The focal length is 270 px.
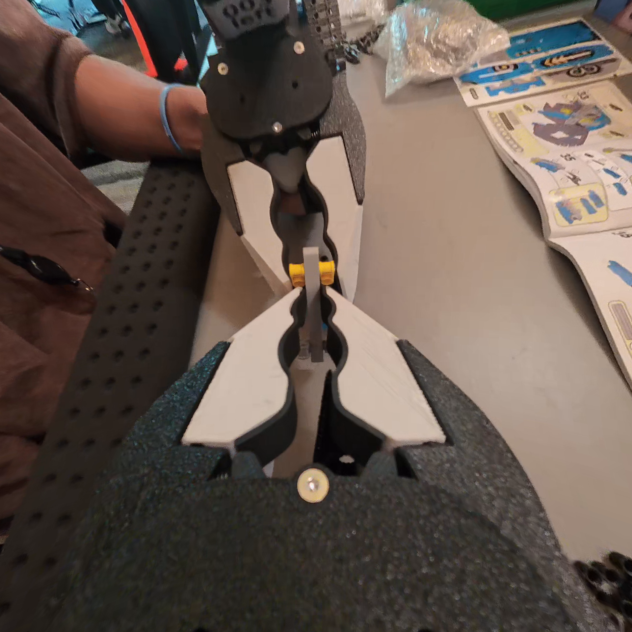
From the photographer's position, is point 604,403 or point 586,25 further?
point 586,25

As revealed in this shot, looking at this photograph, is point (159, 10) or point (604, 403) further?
point (159, 10)

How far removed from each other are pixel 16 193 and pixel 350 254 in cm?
29.5

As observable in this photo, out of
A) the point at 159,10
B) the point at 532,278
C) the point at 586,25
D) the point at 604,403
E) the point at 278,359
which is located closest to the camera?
the point at 278,359

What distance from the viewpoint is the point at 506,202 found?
0.238m

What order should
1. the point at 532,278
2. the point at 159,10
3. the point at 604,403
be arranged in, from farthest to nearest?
the point at 159,10 → the point at 532,278 → the point at 604,403

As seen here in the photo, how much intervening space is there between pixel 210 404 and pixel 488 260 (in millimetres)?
235

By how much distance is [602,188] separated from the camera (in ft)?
0.684

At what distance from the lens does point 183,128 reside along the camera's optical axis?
264mm

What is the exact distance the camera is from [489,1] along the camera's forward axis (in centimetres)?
34.0

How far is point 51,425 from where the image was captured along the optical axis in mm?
197

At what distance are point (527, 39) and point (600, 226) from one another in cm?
30.2

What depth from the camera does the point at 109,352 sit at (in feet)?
0.705

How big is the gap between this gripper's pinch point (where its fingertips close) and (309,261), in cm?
2.0

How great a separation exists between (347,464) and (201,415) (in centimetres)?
13.6

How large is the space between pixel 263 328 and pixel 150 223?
0.820 feet

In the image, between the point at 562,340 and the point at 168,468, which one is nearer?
the point at 168,468

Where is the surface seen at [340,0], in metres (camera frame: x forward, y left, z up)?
(0.416, -0.038, 0.496)

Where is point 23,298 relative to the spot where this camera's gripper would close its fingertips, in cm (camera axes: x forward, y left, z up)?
(8.2, 25.8, 0.1)

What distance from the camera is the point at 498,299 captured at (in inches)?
7.98

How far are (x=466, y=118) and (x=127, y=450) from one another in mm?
397

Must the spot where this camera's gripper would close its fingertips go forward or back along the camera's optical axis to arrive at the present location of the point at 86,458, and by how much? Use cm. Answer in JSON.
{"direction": "forward", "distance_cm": 2.9}

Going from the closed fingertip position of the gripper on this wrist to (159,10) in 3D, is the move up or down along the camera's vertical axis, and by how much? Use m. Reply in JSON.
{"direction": "up", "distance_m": 0.943}

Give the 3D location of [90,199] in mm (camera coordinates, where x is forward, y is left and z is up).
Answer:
(303, 258, 133)

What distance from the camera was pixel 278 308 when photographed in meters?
0.112

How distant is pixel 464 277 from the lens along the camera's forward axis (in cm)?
21.5

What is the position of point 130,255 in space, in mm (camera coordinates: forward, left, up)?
(260, 182, 59)
